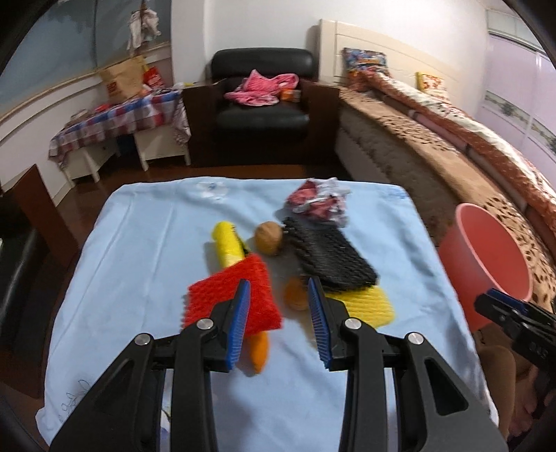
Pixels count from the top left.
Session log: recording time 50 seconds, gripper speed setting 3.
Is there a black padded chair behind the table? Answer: Yes, a black padded chair stands behind the table.
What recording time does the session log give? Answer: 50 seconds
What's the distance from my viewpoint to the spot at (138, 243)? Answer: 9.5in
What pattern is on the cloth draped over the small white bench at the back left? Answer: A plaid check pattern
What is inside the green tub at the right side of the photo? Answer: The tub is red, and it looks empty.
